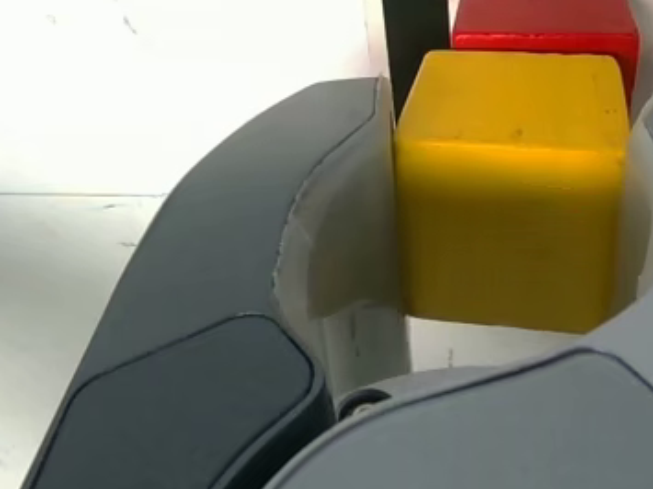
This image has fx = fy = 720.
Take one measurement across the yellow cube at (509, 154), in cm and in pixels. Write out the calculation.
Physical size ≈ 5.3 cm
Endpoints: (501, 326), (515, 52)
Size in the image = √((515 − 501)² + (326 − 52)²) = 274 px
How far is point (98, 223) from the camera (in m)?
0.254
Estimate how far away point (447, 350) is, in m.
0.256
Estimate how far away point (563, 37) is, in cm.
15.4
